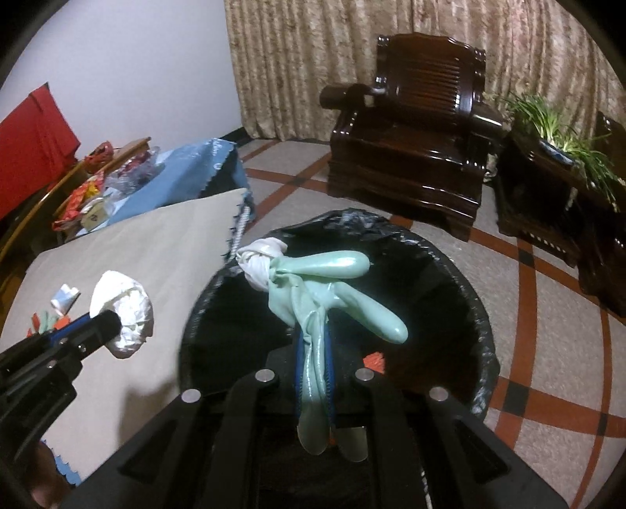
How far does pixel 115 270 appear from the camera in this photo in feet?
1.22

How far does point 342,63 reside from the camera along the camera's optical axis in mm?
1363

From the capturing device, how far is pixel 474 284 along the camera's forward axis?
32.04 inches

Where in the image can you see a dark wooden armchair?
(411, 129)

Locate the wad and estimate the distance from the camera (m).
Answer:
(125, 313), 0.118 m

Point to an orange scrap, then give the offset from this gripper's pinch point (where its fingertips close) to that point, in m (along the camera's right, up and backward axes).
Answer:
(373, 360), offset (0.074, -0.081, -0.153)

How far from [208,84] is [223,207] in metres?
2.17

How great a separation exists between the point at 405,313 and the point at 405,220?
938 millimetres

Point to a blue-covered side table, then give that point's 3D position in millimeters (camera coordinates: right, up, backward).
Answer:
(187, 176), at (-427, 307, -693)

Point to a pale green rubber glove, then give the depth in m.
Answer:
(336, 285), 0.132 m

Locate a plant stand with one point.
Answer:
[527, 171]

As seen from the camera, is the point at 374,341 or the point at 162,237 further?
the point at 162,237

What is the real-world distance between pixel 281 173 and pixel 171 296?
1.47 meters

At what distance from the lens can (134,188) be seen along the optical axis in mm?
648

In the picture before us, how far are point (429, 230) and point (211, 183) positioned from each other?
984mm

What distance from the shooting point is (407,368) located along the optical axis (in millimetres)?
266

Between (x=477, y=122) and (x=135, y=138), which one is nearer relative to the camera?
(x=477, y=122)

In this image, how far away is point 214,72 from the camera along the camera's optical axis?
161.4cm

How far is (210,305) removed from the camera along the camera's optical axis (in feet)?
0.87

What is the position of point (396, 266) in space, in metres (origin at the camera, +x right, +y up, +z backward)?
(0.103, 0.000, -0.290)

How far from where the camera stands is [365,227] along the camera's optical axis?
0.973ft

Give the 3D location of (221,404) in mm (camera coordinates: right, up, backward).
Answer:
(-31, -45, -66)
